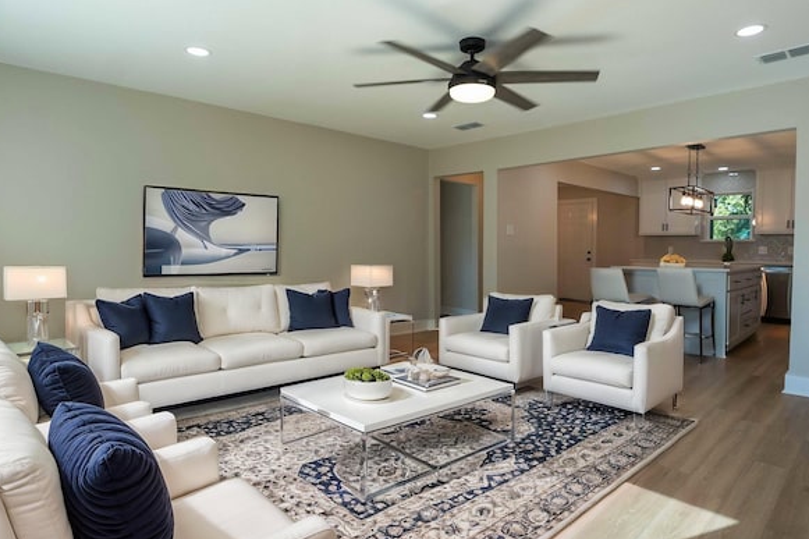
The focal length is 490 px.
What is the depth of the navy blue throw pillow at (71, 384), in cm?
190.5
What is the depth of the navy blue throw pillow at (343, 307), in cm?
468.4
